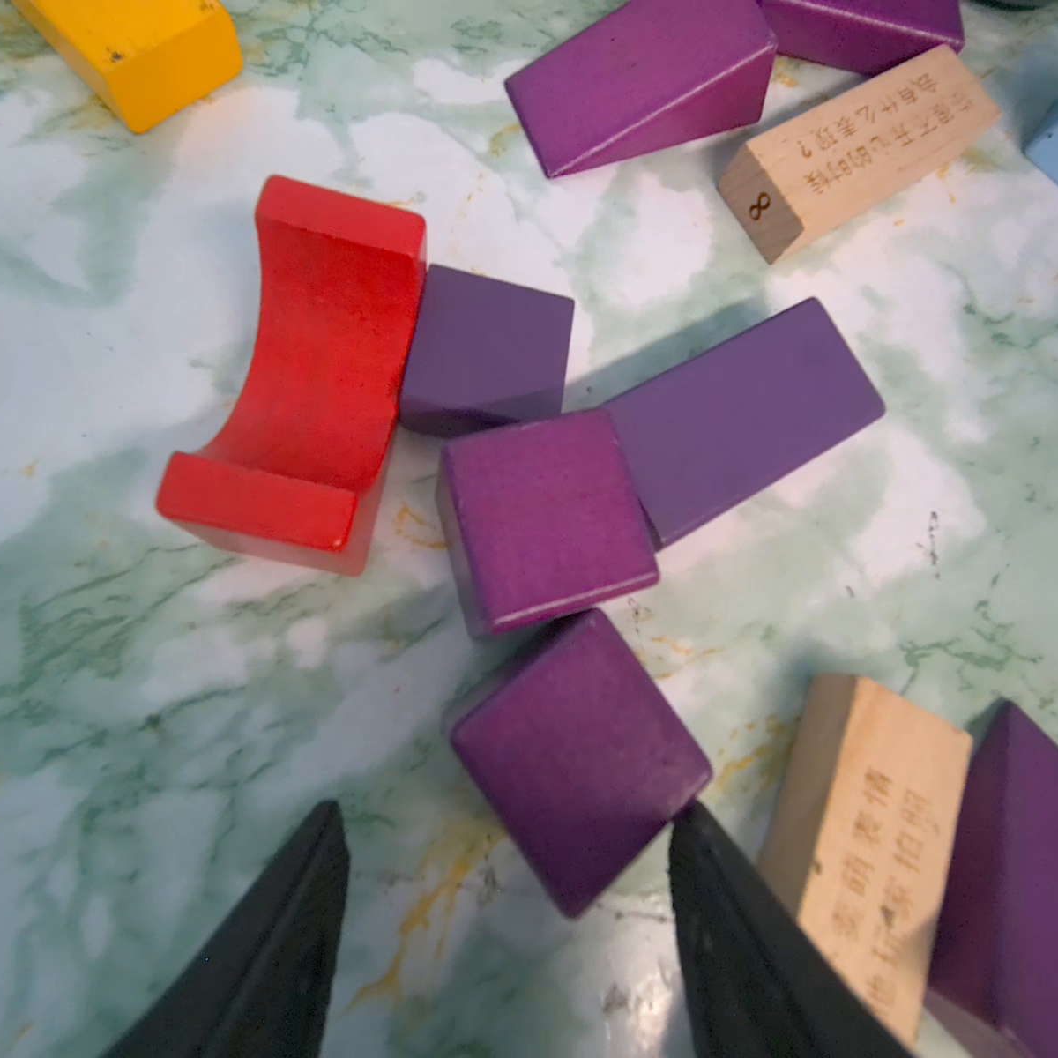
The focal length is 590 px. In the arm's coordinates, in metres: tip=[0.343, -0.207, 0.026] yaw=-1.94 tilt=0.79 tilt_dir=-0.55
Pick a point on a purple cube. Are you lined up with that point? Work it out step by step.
Purple cube: at (584, 758)
Where the gripper would land if lowered straight down: (498, 830)
Offset right in the picture ~ 0.011 m
Offset up in the picture ~ 0.011 m
Picture right, in the arm's axes = (cos(yaw), sin(yaw)) = (cos(-1.94), sin(-1.94)) = (-0.361, -0.933)
Picture up, in the arm's axes = (-sin(yaw), cos(yaw)) = (0.933, -0.361)
Move = offset right * picture right + offset up * picture up = 0.011 * (-0.361, -0.933) + 0.011 * (0.933, -0.361) = (0.006, -0.014) m
New position = tip + move = (0.343, -0.207) + (0.006, -0.014) = (0.349, -0.221) m
Length of the move = sqrt(0.006**2 + (-0.014)**2) = 0.015 m
Lined up (within 0.02 m)? 0.015 < 0.02, so yes
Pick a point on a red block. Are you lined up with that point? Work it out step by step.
Red block: at (278, 490)
Where the gripper would land if lowered straight down: (498, 830)
Offset right in the picture ~ -0.036 m
Offset up in the picture ~ 0.047 m
Picture right, in the arm's axes = (cos(yaw), sin(yaw)) = (cos(-1.94), sin(-1.94)) = (-0.361, -0.933)
Picture up, in the arm's axes = (-sin(yaw), cos(yaw)) = (0.933, -0.361)
Move = offset right * picture right + offset up * picture up = -0.036 * (-0.361, -0.933) + 0.047 * (0.933, -0.361) = (0.057, 0.017) m
New position = tip + move = (0.343, -0.207) + (0.057, 0.017) = (0.400, -0.190) m
Length of the move = sqrt(0.057**2 + 0.017**2) = 0.059 m
Lined up (within 0.02 m)? 0.059 >= 0.02, so no
